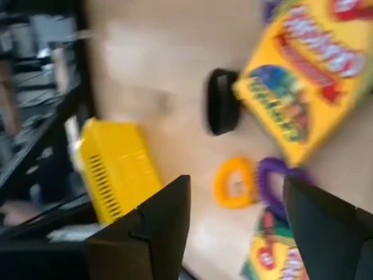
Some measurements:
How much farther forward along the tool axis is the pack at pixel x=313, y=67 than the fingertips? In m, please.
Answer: 0.048
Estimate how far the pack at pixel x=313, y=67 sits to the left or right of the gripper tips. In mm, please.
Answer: right by 41
